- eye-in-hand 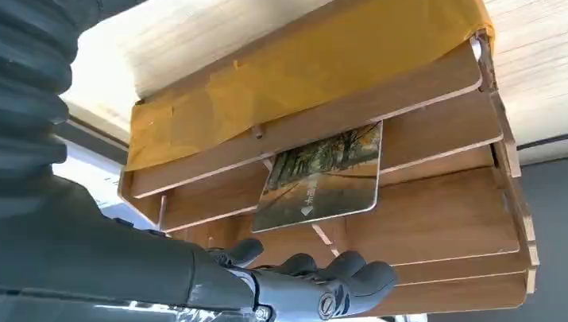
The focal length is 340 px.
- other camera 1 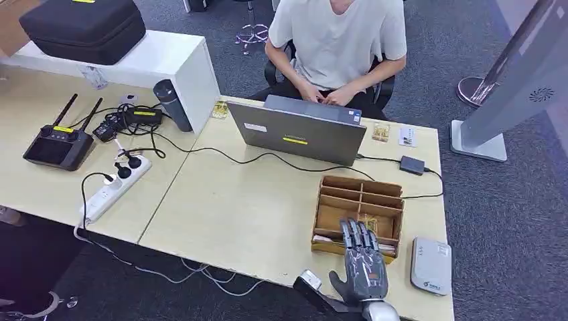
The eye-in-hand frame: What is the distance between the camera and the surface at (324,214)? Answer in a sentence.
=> It's 12.0 centimetres away.
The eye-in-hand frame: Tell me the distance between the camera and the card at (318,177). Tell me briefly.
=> About 13.6 centimetres from the camera.
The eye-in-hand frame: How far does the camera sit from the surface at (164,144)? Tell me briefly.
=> About 20.2 centimetres from the camera.
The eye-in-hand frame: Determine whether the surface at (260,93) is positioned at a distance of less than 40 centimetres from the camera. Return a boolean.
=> true
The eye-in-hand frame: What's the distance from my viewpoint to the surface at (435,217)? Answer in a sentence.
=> It's about 20.1 centimetres away.
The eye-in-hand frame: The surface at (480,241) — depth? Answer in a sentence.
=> That's 18.4 centimetres.
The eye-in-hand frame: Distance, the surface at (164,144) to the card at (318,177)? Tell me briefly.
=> approx 10.7 centimetres
